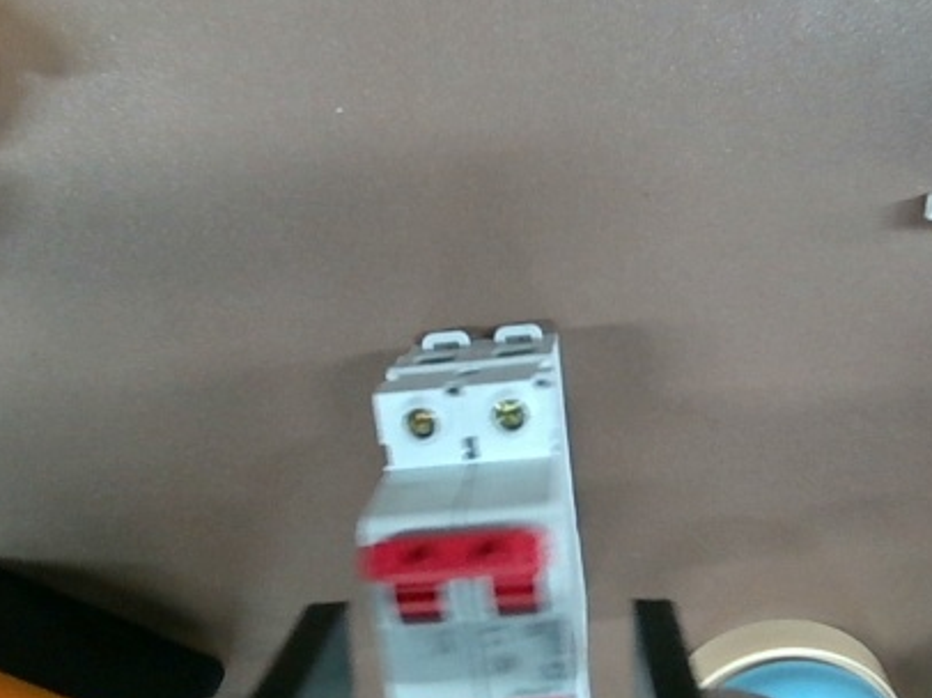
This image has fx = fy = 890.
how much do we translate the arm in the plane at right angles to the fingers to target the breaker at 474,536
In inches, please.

Move the gripper 0.1 in to the left and 0.9 in up.

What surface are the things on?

A plain brownish-grey surface

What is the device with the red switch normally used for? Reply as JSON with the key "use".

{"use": "switching an electrical circuit and cutting the power if there is a fault"}

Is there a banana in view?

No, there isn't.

